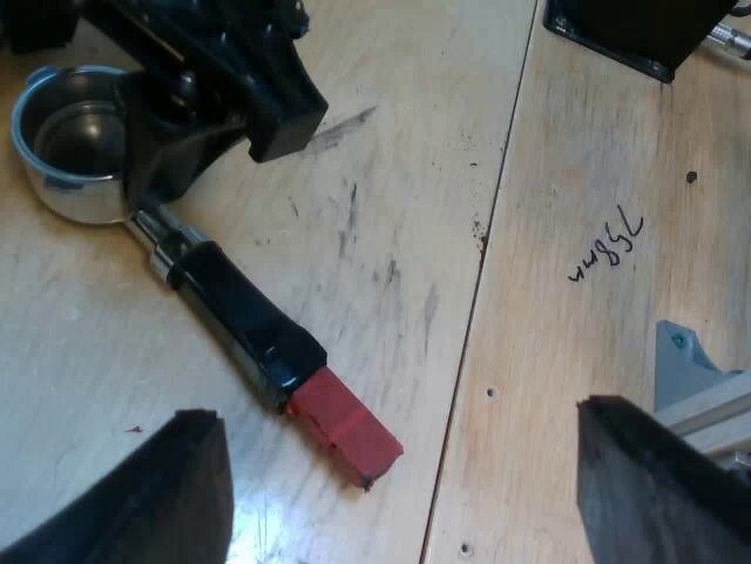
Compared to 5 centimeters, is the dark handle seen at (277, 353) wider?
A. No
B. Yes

A

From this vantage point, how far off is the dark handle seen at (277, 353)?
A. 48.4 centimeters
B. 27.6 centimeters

B

